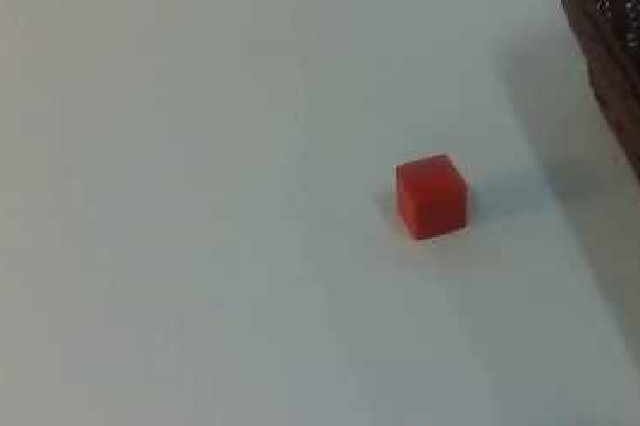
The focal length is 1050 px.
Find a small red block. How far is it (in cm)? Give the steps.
Pixel: (432, 193)
Endpoints: (423, 160), (441, 234)
Span in pixels = √((441 - 423)² + (234 - 160)²) = 76 px
Real span ≈ 3.9 cm
Distance from the camera = focal length · real span / span in pixels = 1050 · 3.9 / 76 = 53.9 cm
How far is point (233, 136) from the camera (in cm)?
59.8
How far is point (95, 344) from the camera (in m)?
0.501
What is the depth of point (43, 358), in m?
0.496
